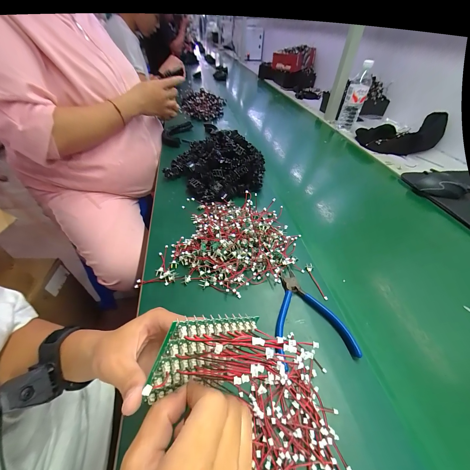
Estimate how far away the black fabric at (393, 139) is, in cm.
78.8
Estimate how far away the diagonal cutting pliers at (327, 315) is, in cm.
31.2
